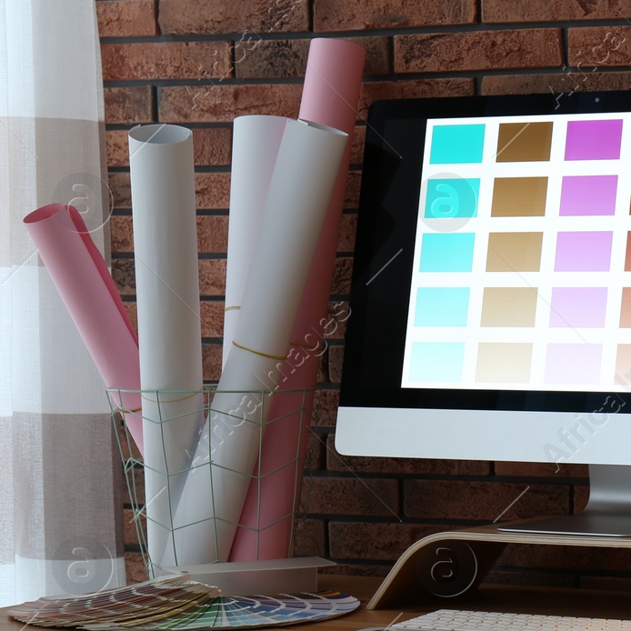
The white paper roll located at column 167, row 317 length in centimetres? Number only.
49
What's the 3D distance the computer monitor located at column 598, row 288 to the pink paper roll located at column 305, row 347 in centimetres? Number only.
45
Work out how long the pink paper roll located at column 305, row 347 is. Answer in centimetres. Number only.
63
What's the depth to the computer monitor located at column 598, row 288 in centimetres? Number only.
227
